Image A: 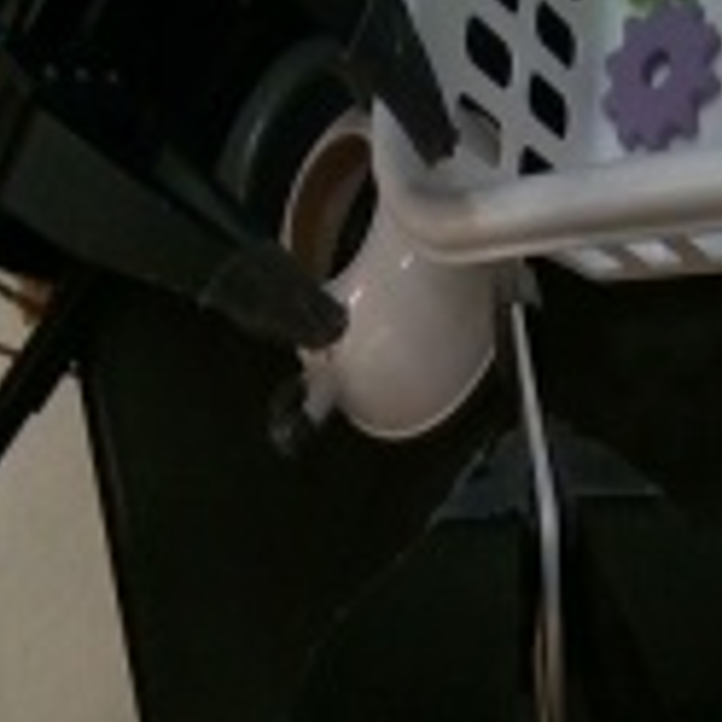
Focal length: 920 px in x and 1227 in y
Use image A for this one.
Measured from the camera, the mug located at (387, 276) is 0.41 meters away.
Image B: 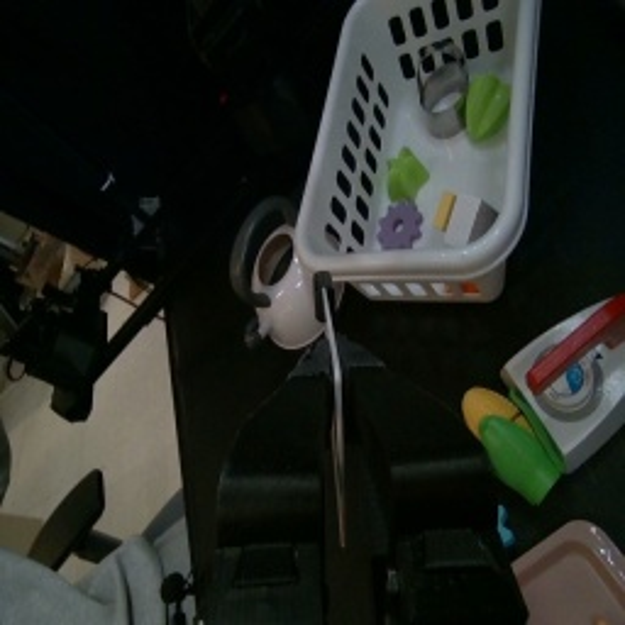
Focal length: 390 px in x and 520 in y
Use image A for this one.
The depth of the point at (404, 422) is 0.44 meters.
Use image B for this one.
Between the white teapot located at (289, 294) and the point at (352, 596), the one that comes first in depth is the point at (352, 596).
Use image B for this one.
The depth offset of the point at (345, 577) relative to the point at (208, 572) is -0.09 meters.
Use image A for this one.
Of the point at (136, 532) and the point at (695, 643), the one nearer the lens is the point at (695, 643).
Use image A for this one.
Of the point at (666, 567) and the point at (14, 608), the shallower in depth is the point at (666, 567).
